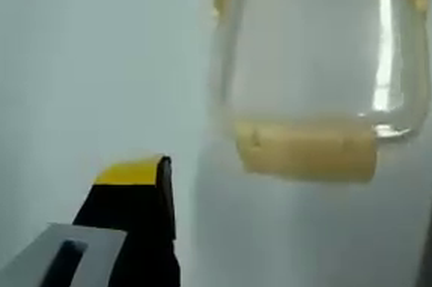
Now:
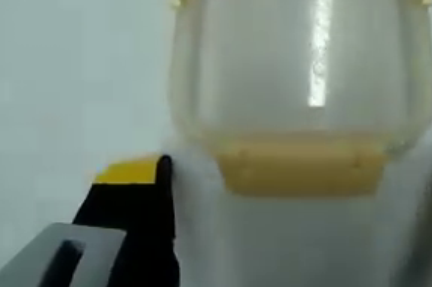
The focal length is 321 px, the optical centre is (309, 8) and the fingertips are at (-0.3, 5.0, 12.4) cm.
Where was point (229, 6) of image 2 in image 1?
[259, 16]
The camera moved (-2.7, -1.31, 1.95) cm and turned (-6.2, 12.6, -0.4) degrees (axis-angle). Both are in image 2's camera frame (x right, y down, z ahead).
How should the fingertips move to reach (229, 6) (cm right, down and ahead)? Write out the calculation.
Match in image 1: (259, 16)
Lens distortion: small
Corrected for the turn = (259, 16) rotated by (6.2, -12.6, 0.4) degrees = (183, -20)
Disparity in x = 183 - 229 = -46 px
Pixels from centre = 183 - 309 = -126 px
Depth = (focal length · move right - pixels from centre · move ahead) / disparity = (321 · (-2.7) - (-126) · 1.95) / (-46) = (-866.7 - (-245.7)) / (-46) = -621 / (-46) = 13.5 cm
Right of the camera = (x - centre x) · depth / focal length = (229 - 309) · 13.5 / 321 = -3.4 cm
Down from the camera = (y - centre y) · depth / focal length = (6 - 8) · 13.5 / 321 = -0.1 cm
Offset = (right, down, depth) - fingertips = (-3.4, -0.1, 13.5) - (-0.3, 5.0, 12.4) = (-3.1, -5.1, 1.1) cm
Between the fingers? no
